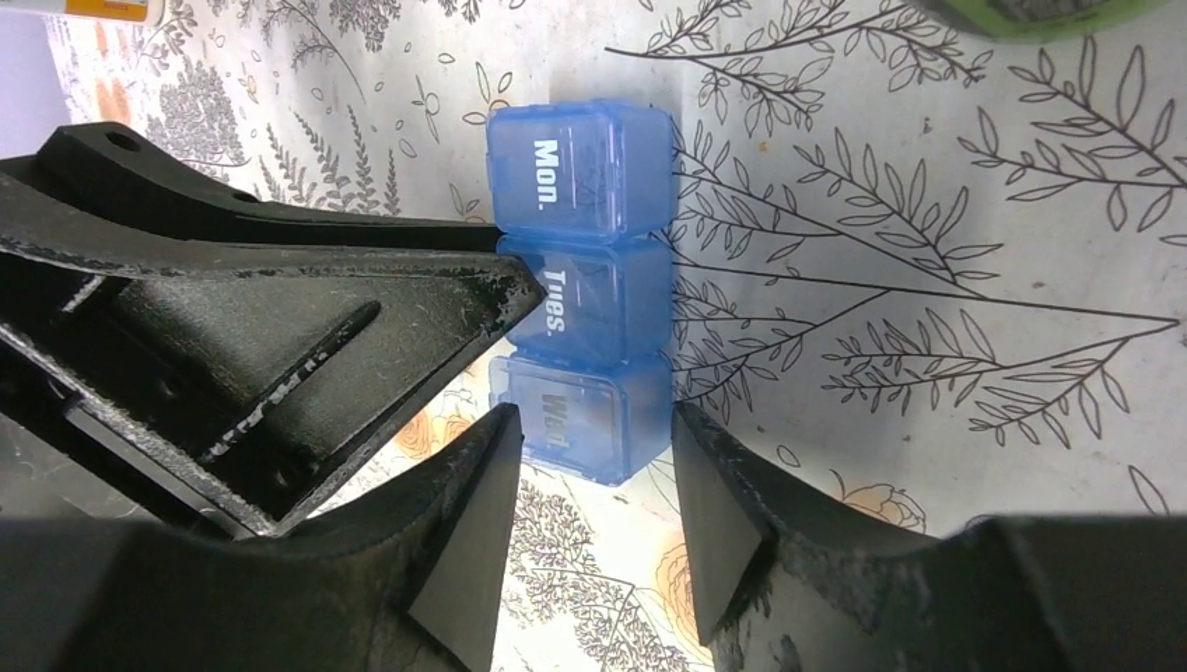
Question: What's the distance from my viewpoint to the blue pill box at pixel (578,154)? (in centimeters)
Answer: 12.4 cm

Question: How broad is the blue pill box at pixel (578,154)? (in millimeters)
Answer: 28 mm

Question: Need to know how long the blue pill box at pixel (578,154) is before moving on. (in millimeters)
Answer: 42 mm

